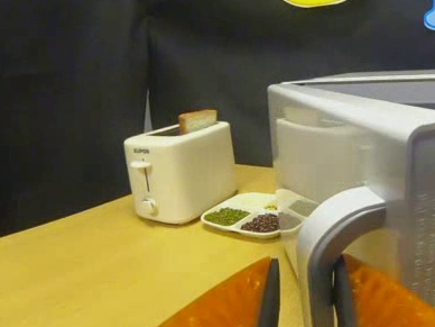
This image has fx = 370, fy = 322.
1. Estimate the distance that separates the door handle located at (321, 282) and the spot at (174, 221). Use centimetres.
50.6
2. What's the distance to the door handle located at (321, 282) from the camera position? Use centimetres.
13.5
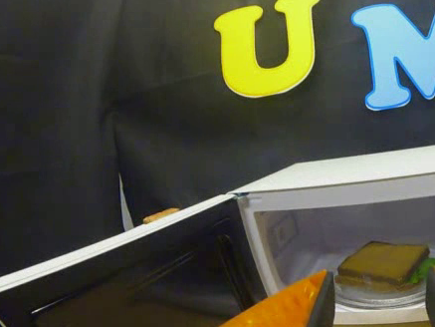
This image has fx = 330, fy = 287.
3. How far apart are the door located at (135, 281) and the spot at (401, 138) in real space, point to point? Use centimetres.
66.4
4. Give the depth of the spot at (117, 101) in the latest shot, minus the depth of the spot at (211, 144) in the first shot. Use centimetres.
46.0
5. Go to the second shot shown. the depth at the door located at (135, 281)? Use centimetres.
24.6
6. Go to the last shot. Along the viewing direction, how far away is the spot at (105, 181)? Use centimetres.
109.5
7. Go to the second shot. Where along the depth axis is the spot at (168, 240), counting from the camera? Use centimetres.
29.5
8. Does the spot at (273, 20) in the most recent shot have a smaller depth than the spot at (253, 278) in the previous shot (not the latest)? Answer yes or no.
no
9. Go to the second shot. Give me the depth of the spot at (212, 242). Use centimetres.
35.8
